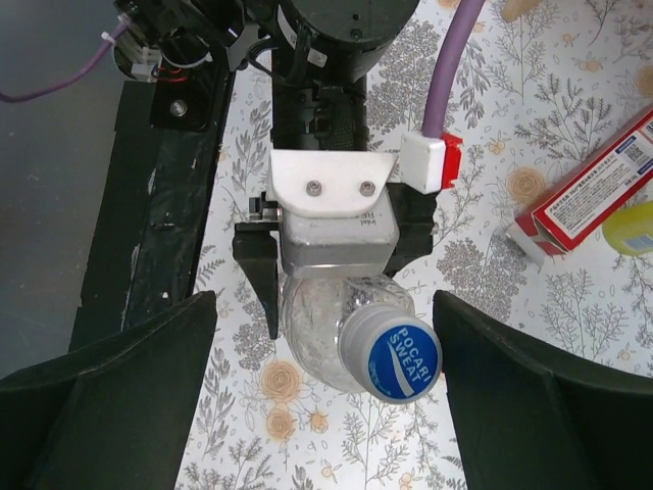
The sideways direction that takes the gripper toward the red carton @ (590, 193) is right.
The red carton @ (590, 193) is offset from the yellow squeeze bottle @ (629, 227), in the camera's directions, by 3.3 cm left, 3.2 cm up and 0.5 cm forward.
